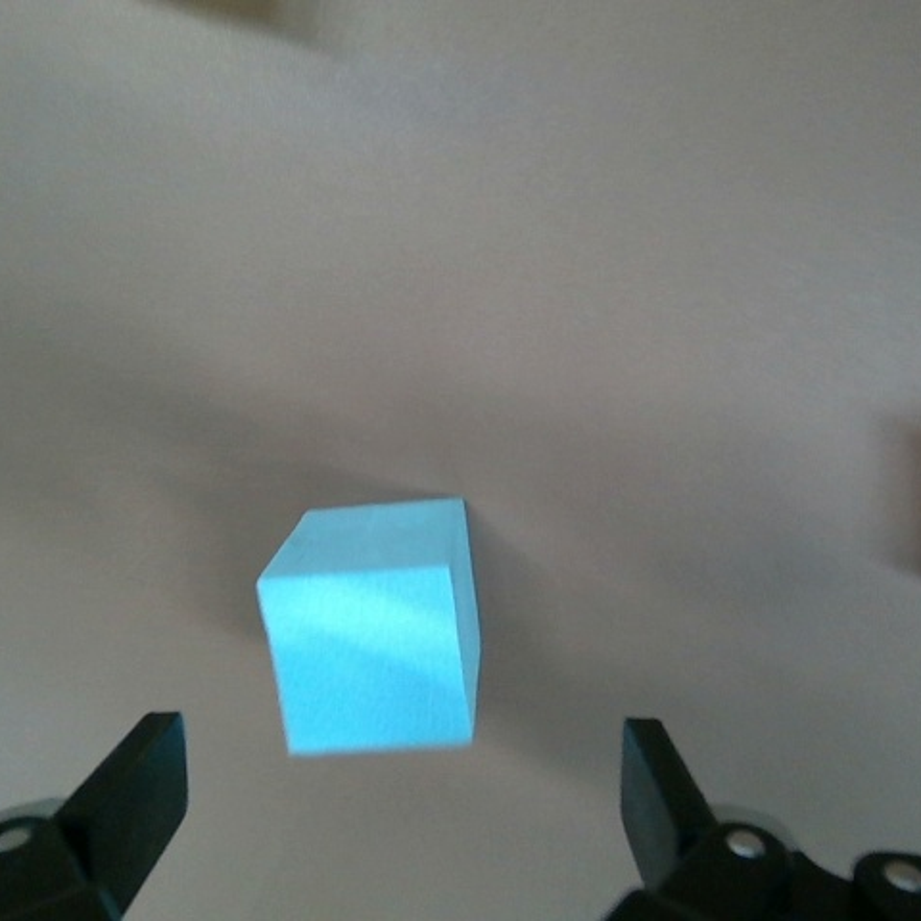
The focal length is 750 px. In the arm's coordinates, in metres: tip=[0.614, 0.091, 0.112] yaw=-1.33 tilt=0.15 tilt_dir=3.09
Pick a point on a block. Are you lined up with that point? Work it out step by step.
Block: pixel (367, 593)
Where the gripper would land: (428, 622)
Offset right in the picture ≈ -0.017 m
Offset up in the picture ≈ 0.008 m
Picture right, in the arm's axes = (cos(yaw), sin(yaw)) = (cos(-1.33), sin(-1.33)) = (0.238, -0.971)
Picture up, in the arm's axes = (-sin(yaw), cos(yaw)) = (0.971, 0.238)
Move = offset right × picture right + offset up × picture up = -0.017 × (0.238, -0.971) + 0.008 × (0.971, 0.238) = (0.004, 0.018) m
Goal = tip + move = (0.614, 0.091) + (0.004, 0.018) = (0.618, 0.109) m
Length of the move = √(0.004² + 0.018²) = 0.018 m
Lined up (within 0.02 m)? 0.018 < 0.02, so yes
